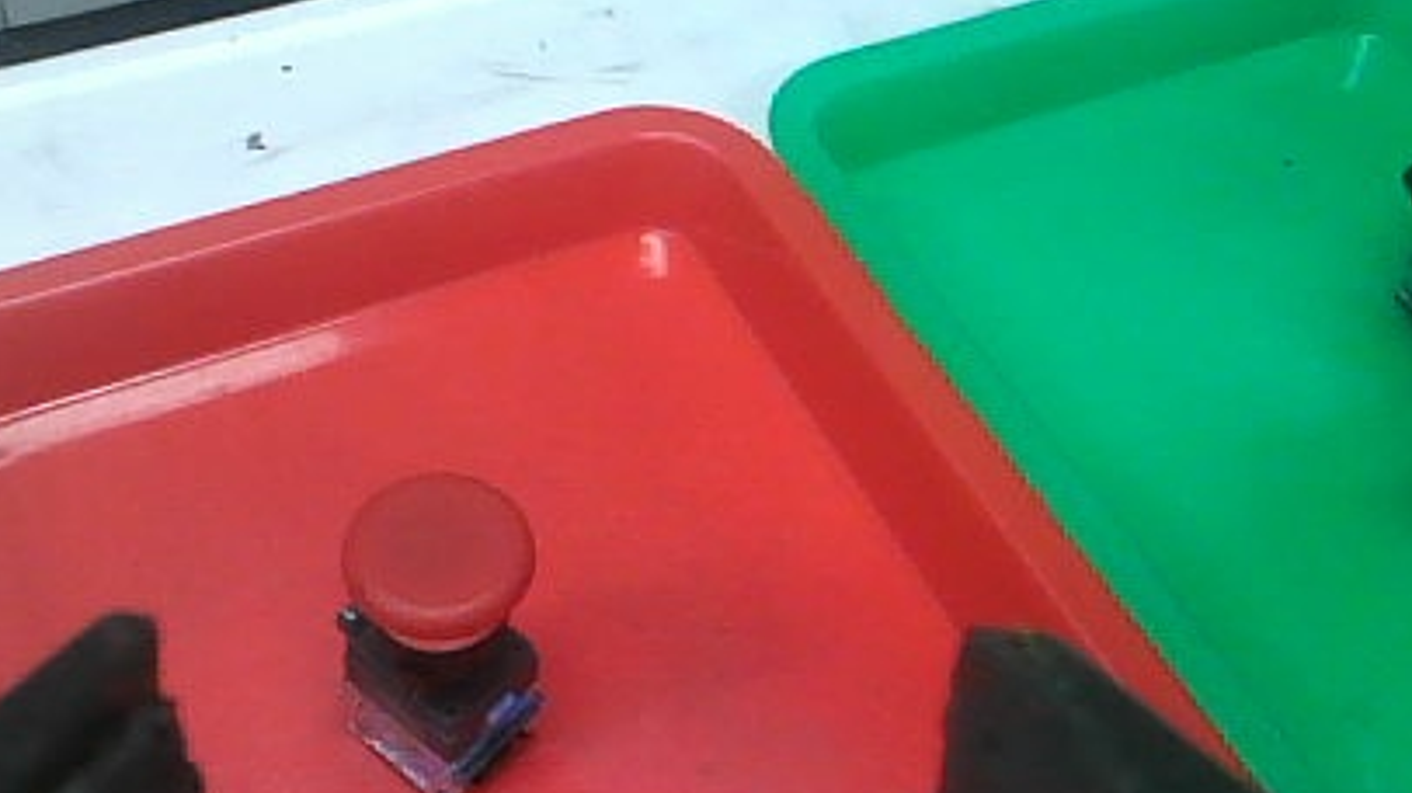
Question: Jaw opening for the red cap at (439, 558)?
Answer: 3.7 centimetres.

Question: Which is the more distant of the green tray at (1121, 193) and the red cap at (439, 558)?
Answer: The green tray.

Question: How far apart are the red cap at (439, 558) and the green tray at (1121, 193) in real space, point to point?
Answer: 28.8 centimetres.

